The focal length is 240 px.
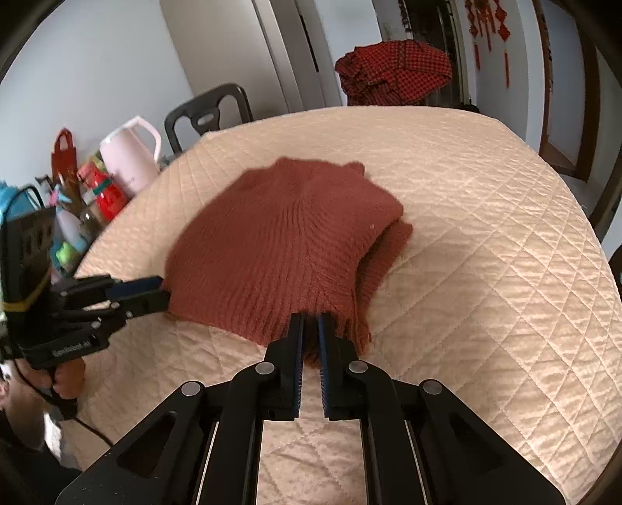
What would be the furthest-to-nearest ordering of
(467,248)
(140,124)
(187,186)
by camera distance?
(140,124), (187,186), (467,248)

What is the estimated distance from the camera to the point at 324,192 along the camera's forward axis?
0.605 ft

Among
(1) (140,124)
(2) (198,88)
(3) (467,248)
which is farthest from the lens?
(2) (198,88)

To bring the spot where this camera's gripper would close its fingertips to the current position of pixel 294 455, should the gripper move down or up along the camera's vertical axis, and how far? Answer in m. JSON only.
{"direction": "down", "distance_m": 0.068}

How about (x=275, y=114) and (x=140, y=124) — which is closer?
(x=140, y=124)

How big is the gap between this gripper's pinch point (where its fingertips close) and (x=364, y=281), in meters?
0.05

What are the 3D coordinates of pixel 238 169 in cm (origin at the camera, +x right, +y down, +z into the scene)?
(-12.0, -15.7, 37.8)

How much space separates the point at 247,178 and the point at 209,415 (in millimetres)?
255

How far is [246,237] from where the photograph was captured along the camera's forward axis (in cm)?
17.6

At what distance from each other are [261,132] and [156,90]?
90.8cm

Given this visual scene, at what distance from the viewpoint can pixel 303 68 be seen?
95.1 cm

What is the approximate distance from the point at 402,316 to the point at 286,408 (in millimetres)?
101

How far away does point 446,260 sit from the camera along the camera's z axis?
0.16 meters

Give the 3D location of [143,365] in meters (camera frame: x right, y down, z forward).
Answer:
(-0.141, 0.089, 0.154)

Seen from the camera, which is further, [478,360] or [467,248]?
[467,248]

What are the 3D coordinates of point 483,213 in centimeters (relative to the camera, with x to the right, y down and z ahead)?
(16.3, -4.4, 17.6)

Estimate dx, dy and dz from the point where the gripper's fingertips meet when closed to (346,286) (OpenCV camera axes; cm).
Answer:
(2.0, -2.2, 0.2)

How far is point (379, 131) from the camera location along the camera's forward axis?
1.180 ft

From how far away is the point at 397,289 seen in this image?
0.15 m

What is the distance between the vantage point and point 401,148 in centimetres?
29.5

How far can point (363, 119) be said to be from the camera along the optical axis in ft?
1.40

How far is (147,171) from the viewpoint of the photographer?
51.8cm

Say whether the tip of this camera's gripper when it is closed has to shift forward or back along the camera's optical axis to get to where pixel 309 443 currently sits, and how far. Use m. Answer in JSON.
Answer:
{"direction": "back", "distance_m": 0.029}

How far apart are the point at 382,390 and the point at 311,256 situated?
9.3cm

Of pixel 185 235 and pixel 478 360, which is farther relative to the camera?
pixel 185 235

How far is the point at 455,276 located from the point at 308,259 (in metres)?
0.10
